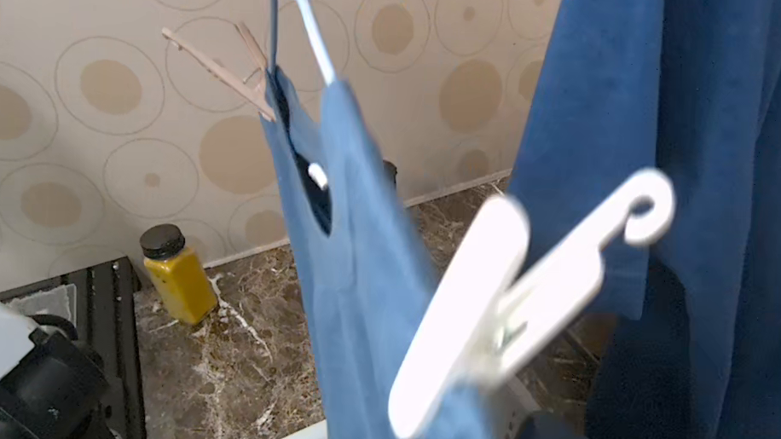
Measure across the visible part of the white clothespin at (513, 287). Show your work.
Actual size: about 3.2 cm
Endpoints: (464, 236), (557, 333)
Size in the image = sqrt((557 - 464)^2 + (333 - 236)^2) = 134 px
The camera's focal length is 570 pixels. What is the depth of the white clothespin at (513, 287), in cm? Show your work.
Distance = focal length * actual size / size in the image = 570 * 3.2 / 134 = 13.6 cm
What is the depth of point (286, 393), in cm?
60.6
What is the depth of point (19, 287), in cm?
71.6
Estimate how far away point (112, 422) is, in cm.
56.7
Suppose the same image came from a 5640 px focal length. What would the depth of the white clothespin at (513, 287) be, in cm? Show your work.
Distance = focal length * actual size / size in the image = 5640 * 3.2 / 134 = 134.7 cm
